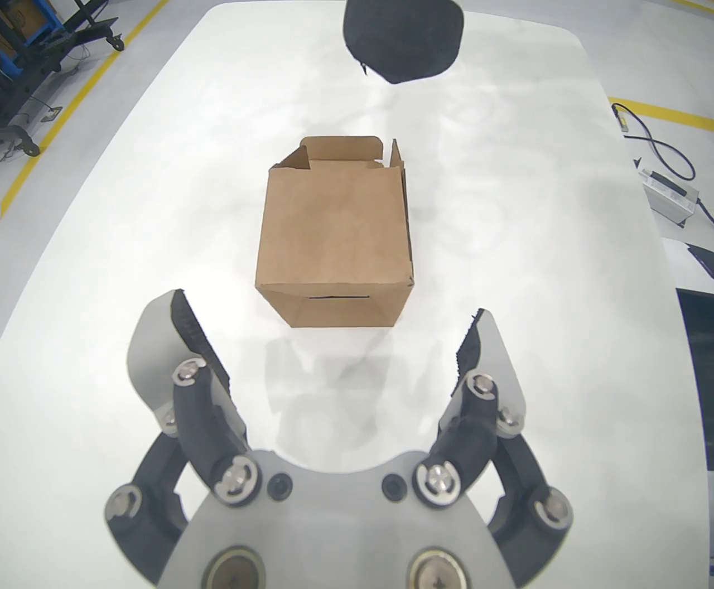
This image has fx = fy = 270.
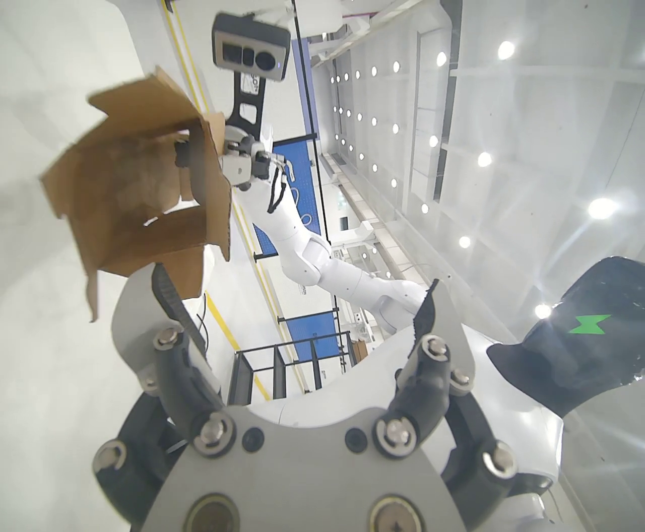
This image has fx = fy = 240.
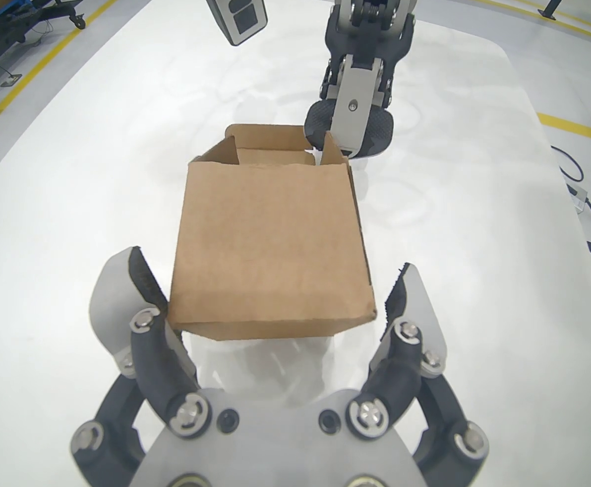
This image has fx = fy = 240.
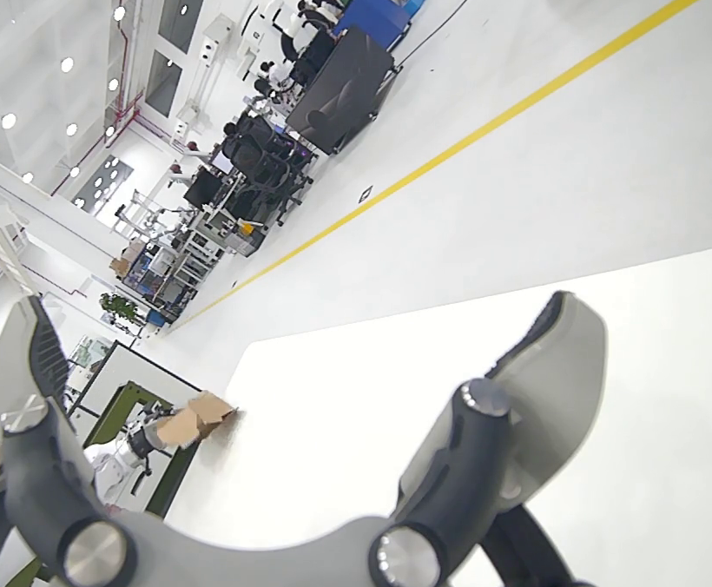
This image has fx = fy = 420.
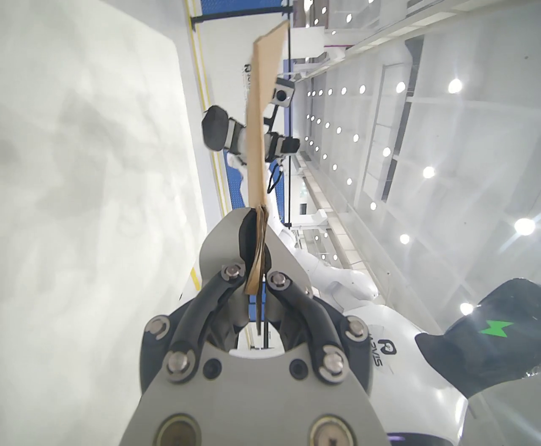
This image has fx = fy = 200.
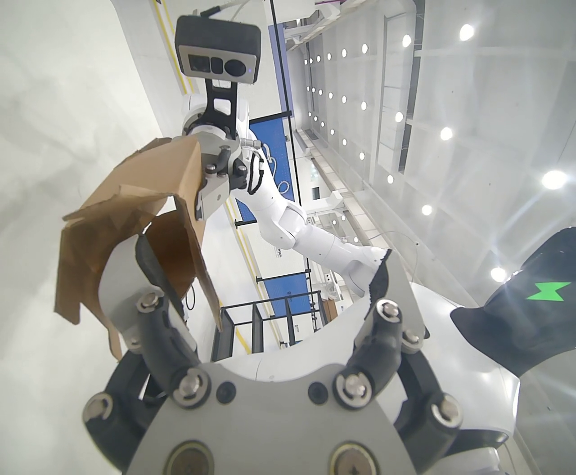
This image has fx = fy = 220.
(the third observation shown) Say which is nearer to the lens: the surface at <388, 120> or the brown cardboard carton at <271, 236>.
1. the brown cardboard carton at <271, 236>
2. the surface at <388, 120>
1.

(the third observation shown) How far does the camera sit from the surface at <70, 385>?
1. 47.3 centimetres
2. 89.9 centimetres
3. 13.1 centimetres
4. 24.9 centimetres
3.

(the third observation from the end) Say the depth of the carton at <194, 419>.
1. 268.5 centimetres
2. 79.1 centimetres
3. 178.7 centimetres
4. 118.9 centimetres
2.

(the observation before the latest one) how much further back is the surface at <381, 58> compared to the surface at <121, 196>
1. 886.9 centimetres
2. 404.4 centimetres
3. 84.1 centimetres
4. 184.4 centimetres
2.

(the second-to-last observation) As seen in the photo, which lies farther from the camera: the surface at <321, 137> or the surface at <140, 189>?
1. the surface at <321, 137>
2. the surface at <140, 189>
1.

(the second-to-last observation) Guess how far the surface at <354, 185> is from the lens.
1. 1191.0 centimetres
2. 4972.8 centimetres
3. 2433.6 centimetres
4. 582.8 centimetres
4.

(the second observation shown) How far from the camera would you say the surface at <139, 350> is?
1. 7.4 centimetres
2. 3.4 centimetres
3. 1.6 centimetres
1.

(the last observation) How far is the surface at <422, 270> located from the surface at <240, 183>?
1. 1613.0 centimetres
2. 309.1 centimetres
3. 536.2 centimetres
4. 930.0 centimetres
3.

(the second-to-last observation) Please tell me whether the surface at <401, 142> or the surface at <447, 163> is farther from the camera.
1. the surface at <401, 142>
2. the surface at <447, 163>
1.

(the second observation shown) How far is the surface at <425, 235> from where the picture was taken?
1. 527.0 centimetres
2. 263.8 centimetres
1.

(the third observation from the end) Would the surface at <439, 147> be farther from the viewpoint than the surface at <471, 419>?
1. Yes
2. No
1.

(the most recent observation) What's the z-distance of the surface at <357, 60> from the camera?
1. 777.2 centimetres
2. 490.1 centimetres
2.

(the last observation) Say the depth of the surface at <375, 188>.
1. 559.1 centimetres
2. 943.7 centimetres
1.

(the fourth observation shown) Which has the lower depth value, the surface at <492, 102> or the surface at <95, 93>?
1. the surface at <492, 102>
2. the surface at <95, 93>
1.

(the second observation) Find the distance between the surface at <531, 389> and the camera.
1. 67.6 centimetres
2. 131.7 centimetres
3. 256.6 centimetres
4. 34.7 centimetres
4.

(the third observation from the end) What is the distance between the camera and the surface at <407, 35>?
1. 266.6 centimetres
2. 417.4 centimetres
2.

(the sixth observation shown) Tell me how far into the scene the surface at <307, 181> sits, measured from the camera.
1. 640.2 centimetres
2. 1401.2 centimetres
1.

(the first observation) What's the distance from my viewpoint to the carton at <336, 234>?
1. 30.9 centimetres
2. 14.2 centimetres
2.

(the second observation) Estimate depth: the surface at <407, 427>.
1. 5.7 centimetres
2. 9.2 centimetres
1.

